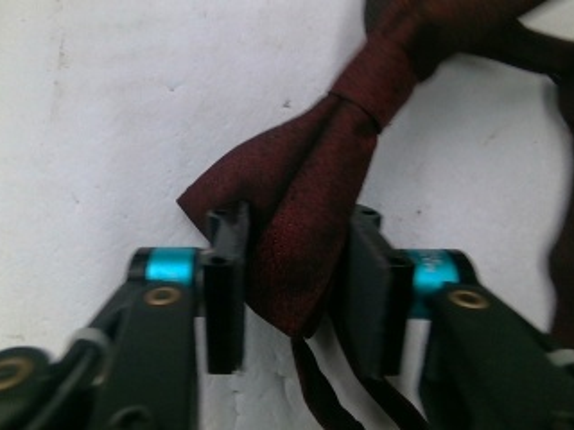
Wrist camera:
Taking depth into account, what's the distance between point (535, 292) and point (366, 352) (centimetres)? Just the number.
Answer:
5.9
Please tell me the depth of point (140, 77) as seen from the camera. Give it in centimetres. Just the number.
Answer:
12.5
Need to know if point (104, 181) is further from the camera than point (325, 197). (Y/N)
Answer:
Y.
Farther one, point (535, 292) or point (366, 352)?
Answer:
point (535, 292)
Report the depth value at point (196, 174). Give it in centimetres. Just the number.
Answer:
11.9
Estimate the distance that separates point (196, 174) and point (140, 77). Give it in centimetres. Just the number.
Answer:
3.9
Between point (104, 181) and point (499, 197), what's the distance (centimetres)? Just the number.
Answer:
11.8
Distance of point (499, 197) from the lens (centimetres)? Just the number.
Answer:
11.4
